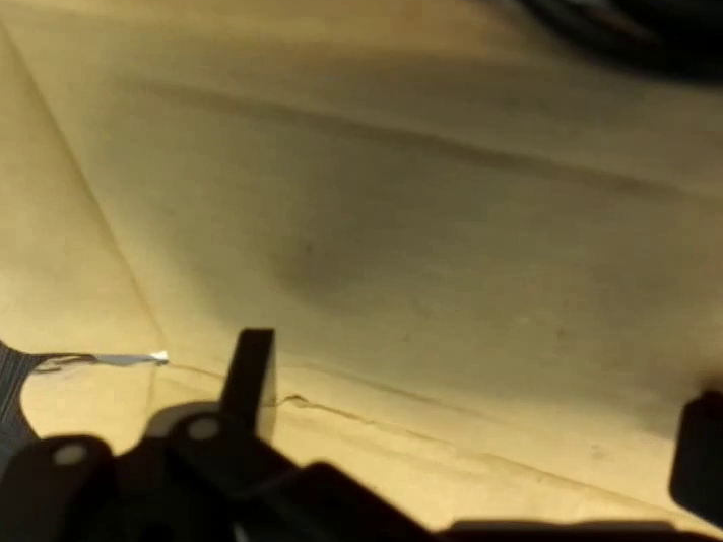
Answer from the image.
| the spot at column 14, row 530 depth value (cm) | 9 |
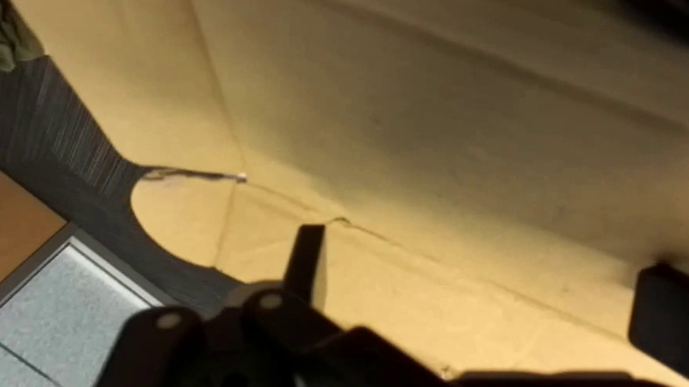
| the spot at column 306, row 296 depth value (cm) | 13 |
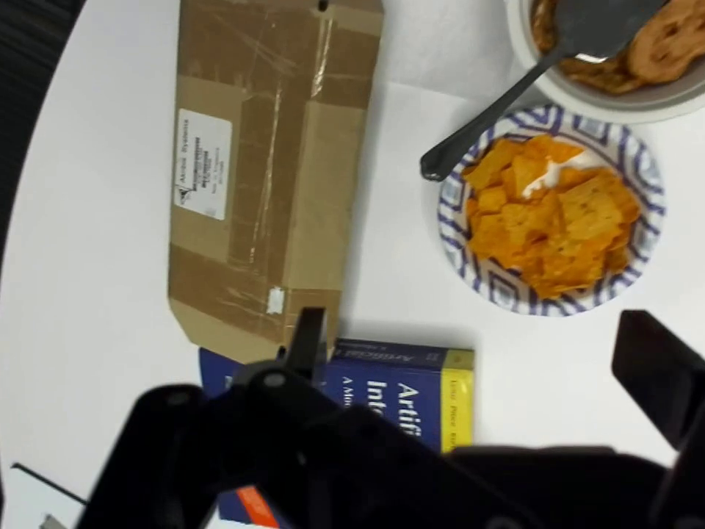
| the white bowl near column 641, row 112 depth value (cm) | 35 |
